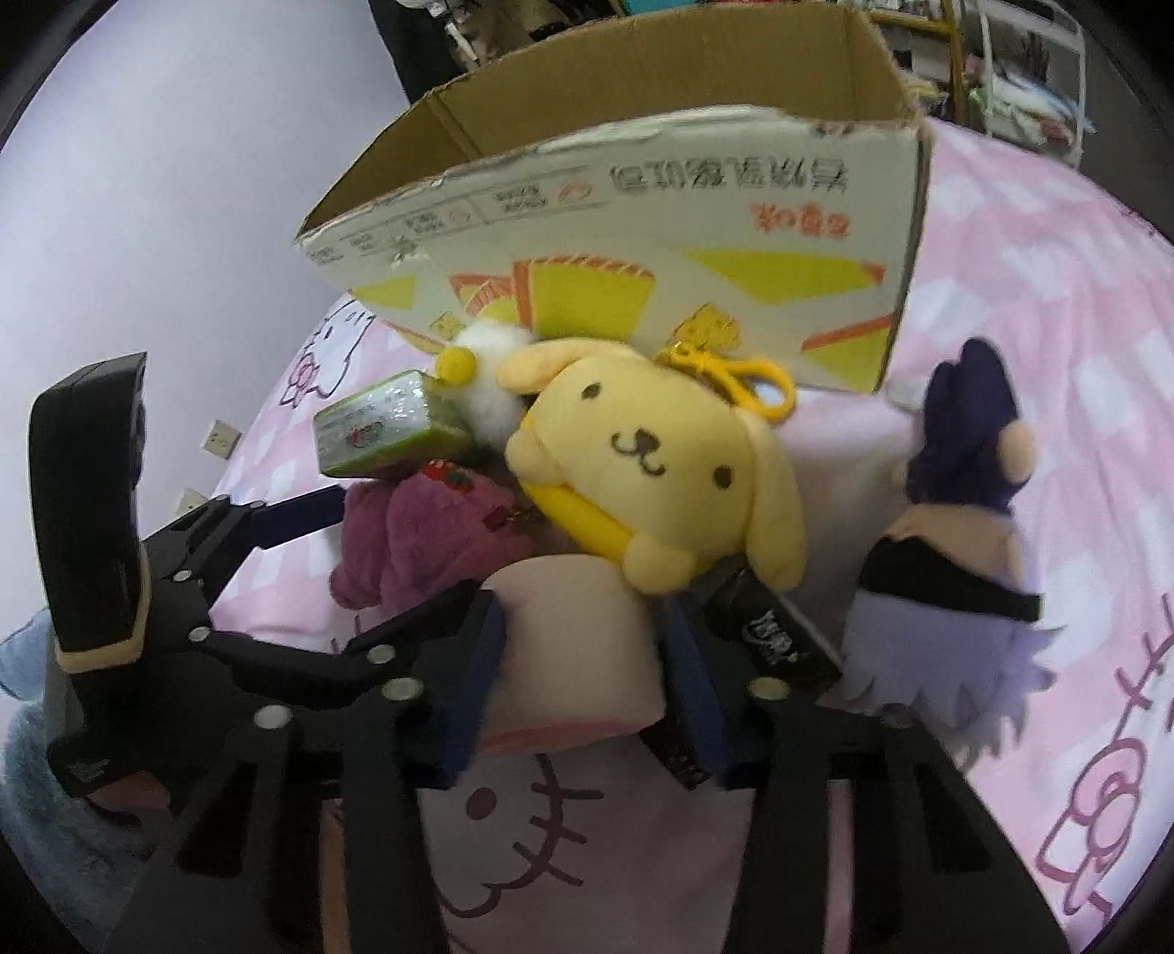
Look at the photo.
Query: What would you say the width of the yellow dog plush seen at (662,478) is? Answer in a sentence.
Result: The true width of the yellow dog plush seen at (662,478) is 0.060 metres.
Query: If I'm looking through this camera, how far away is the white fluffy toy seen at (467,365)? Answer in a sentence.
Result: The white fluffy toy seen at (467,365) lies at roughly 0.164 metres from the camera.
